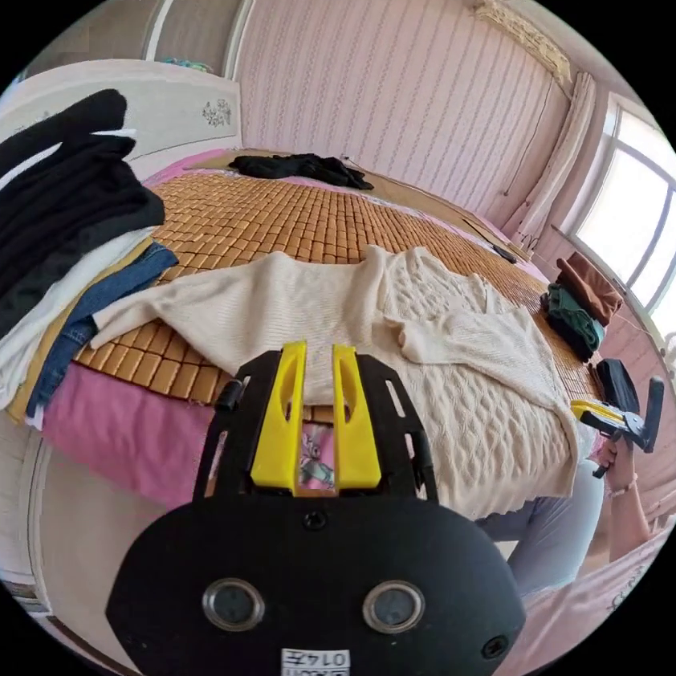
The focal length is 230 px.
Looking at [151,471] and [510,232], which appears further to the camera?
[510,232]

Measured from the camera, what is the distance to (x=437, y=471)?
0.221m

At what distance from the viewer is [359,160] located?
1702mm

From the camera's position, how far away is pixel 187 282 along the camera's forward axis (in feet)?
0.964

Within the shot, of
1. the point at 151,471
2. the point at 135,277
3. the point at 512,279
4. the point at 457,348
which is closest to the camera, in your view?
the point at 151,471

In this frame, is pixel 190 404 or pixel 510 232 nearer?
pixel 190 404

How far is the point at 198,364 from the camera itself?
0.781ft

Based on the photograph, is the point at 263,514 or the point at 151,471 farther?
the point at 151,471

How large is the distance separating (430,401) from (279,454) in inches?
10.08

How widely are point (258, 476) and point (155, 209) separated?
0.335 metres

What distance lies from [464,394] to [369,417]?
29.1 centimetres

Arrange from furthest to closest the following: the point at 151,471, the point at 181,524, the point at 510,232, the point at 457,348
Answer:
the point at 510,232, the point at 457,348, the point at 151,471, the point at 181,524

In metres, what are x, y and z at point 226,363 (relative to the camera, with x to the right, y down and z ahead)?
(-0.126, 0.028, 0.234)

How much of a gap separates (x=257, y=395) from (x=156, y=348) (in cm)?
24.9

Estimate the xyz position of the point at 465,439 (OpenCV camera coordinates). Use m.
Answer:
(0.172, 0.134, 0.258)

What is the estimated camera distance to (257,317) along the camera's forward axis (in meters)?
0.283

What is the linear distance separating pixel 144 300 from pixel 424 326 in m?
0.433

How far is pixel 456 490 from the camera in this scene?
21.9 centimetres

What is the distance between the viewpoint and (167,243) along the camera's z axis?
37.1 centimetres

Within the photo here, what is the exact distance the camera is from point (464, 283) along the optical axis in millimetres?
606

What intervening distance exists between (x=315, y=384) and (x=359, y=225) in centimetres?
57.1

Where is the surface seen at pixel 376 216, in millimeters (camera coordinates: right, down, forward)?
(153, -463, 787)

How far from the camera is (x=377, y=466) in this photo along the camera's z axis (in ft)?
0.210
